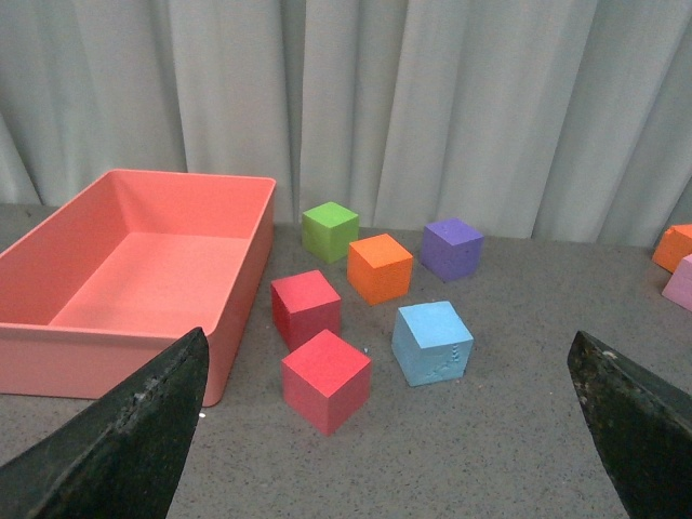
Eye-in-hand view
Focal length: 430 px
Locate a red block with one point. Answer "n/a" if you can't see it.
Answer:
(x=325, y=378)
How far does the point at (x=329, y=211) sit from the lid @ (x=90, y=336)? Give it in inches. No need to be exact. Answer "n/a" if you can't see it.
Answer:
n/a
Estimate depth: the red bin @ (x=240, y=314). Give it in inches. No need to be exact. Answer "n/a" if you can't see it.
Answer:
18 in
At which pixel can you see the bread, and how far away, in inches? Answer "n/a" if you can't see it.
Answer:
n/a
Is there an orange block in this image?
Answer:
Yep
